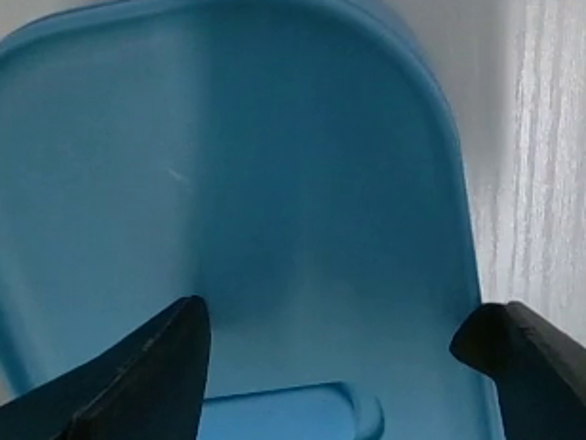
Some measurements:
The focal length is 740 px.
Check whether the distance from the camera to point [581, 84] exceeds 10 centimetres. (yes/no) Yes
What's the distance to point [269, 107] from the camera position? Round it. 13 centimetres
Point [170, 370] further away than point [482, 153]? (yes/no) No
How far does the camera sit from point [548, 242]? Round it. 19 centimetres
Can you tell how far point [210, 366] is from the camera? Round it. 16 centimetres
I want to know how far point [212, 216] is from the camera. Round it. 14 centimetres
Any idea how far point [170, 370] is from point [581, 84]? Round it. 12 centimetres
